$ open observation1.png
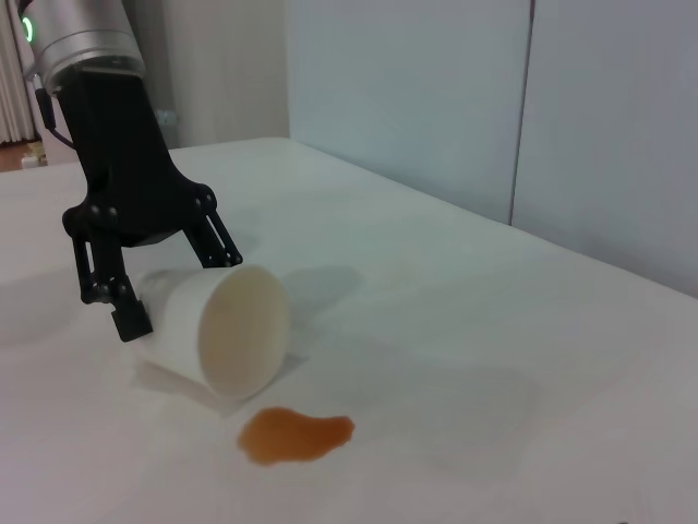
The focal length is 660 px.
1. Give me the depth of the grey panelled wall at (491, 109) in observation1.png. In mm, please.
638
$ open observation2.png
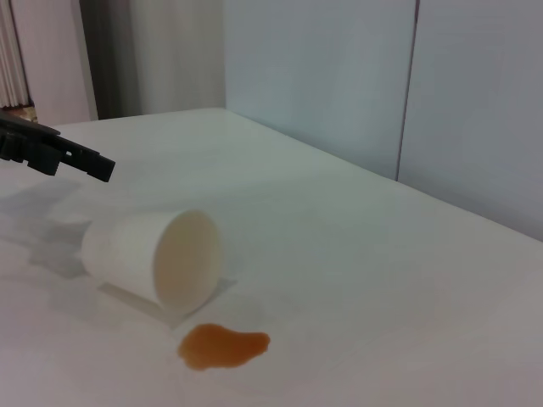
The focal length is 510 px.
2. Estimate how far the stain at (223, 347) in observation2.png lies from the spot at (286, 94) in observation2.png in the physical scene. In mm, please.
533
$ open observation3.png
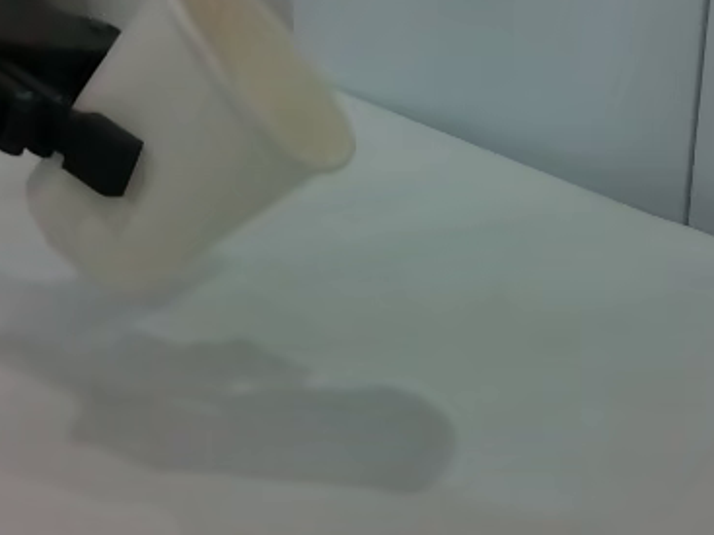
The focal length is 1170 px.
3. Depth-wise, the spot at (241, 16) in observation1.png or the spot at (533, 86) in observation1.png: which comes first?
spot at (533, 86) in observation1.png
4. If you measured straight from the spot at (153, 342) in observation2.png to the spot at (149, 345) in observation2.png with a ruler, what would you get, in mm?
3
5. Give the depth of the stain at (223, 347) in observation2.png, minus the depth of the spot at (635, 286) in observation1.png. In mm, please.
-180
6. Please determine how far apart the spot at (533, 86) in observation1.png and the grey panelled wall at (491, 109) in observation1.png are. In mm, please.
55
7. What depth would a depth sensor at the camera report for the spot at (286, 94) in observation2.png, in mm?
798
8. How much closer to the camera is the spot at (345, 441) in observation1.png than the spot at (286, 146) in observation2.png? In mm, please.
418
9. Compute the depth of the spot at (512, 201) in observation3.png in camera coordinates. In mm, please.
673
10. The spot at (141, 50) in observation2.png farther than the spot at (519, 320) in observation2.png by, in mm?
1161
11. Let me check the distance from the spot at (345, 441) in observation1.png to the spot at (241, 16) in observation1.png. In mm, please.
1080
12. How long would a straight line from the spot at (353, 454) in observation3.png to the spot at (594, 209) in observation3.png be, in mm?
294
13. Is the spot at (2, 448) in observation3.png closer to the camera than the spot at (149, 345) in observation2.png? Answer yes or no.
No
